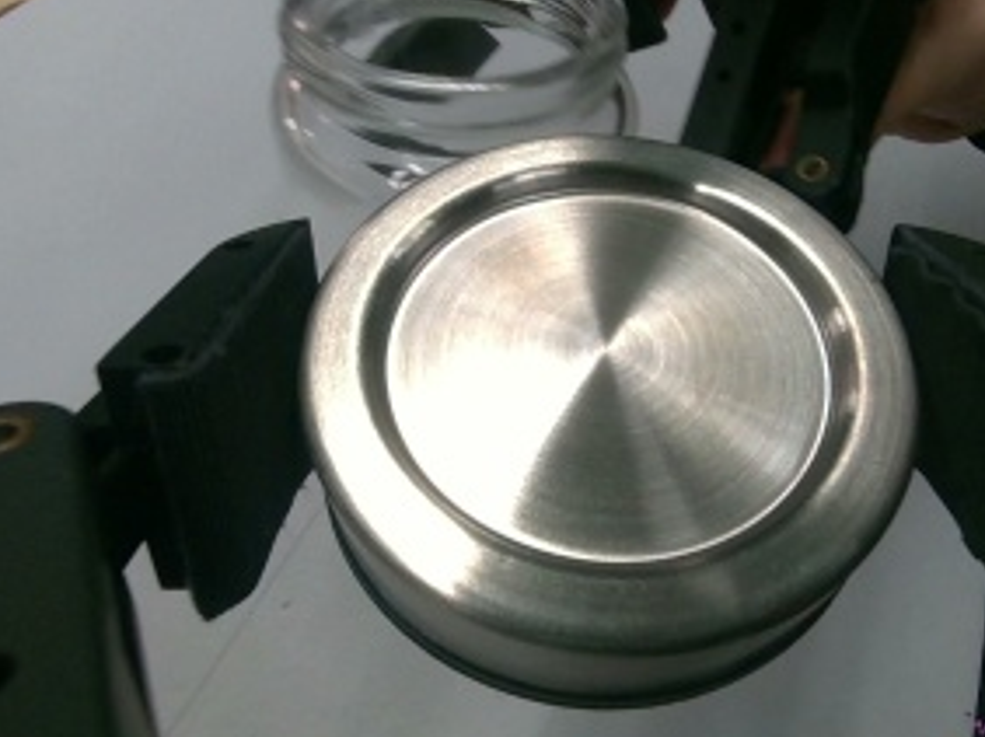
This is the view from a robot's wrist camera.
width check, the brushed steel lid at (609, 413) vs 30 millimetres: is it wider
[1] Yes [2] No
[1]
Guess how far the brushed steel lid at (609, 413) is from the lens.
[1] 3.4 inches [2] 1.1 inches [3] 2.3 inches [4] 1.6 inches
[1]
